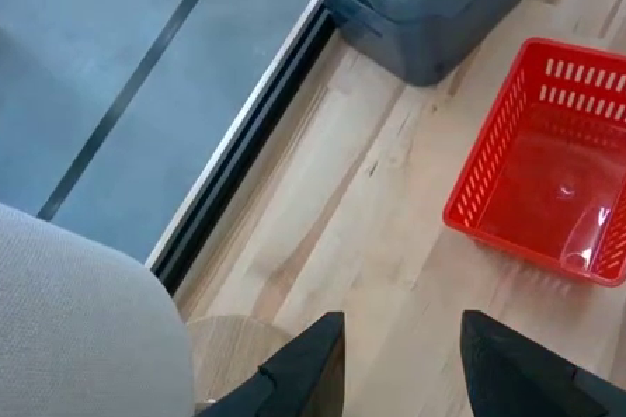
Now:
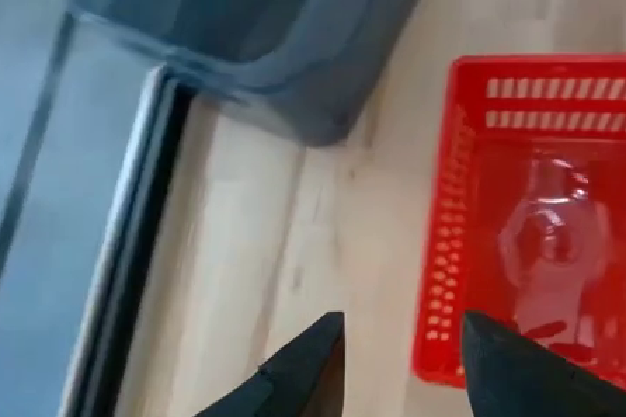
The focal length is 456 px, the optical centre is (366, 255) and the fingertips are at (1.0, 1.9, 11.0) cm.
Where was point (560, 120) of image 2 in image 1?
[590, 103]
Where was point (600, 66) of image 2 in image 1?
[623, 65]
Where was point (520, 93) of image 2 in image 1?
[566, 75]
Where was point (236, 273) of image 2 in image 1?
[331, 153]
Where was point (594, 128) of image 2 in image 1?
[613, 116]
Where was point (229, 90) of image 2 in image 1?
[370, 21]
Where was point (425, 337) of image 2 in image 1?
[456, 205]
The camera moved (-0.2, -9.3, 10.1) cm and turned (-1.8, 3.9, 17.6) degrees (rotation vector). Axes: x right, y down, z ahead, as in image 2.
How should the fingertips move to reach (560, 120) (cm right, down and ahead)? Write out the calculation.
Match in image 1: (590, 103)
Lens distortion: small
Without the rotation = (590, 103) rotated by (1.8, -3.9, -17.6) degrees = (499, 36)
Shift in y = 36 - 120 = -84 px
Pixels from centre = 36 - 255 = -219 px
Depth = (focal length * move down - pixels from centre * move ahead) / shift = (456 * (-9.3) - (-219) * 10.1) / (-84) = (-4240.8 - (-2211.9)) / (-84) = -2028.9 / (-84) = 24.2 cm
Right of the camera = (x - centre x) * depth / focal length = (560 - 366) * 24.2 / 456 = 10.3 cm
Down from the camera = (y - centre y) * depth / focal length = (120 - 255) * 24.2 / 456 = -7.2 cm
Offset = (right, down, depth) - fingertips = (10.3, -7.2, 24.2) - (1.0, 1.9, 11.0) = (9.3, -9.1, 13.2) cm
Would the fingertips close on that exact spot? no
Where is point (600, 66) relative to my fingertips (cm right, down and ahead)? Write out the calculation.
Match in image 1: (623, 65)
Lens distortion: small
Without the rotation = (623, 65) rotated by (1.8, -3.9, -17.6) degrees = (518, -9)
Shift in x = 518 - 600 = -82 px
Pixels from centre = 518 - 366 = 152 px
Depth = (focal length * move right - pixels from centre * move ahead) / shift = (456 * (-0.2) - 152 * 10.1) / (-82) = (-91.2 - 1535.2) / (-82) = -1626.4 / (-82) = 19.8 cm
Right of the camera = (x - centre x) * depth / focal length = (600 - 366) * 19.8 / 456 = 10.2 cm
Down from the camera = (y - centre y) * depth / focal length = (66 - 255) * 19.8 / 456 = -8.2 cm
Offset = (right, down, depth) - fingertips = (10.2, -8.2, 19.8) - (1.0, 1.9, 11.0) = (9.2, -10.1, 8.8) cm
Would the fingertips close on that exact spot? no
